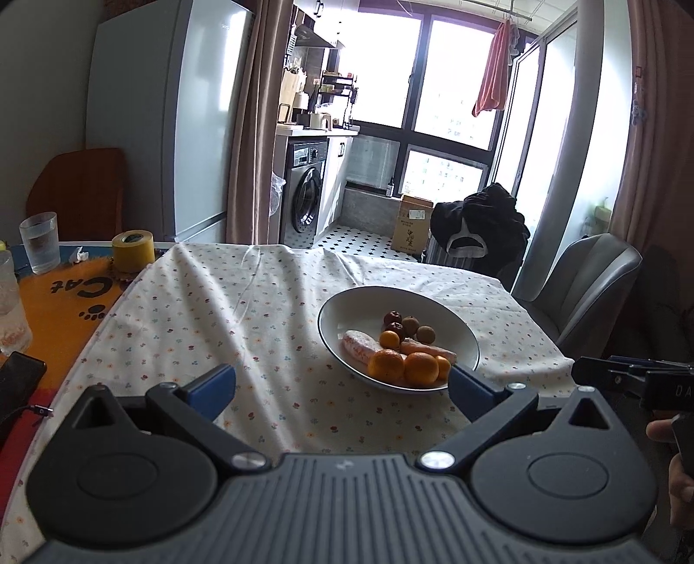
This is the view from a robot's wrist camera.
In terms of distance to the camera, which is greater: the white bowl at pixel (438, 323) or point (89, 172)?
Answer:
point (89, 172)
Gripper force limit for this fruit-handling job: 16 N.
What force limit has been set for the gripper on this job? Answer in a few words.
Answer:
16 N
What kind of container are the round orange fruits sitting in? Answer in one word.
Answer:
Bowl
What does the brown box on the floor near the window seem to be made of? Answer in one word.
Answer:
Cardboard
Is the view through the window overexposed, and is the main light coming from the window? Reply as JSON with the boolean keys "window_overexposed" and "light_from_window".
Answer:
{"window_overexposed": true, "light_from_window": true}
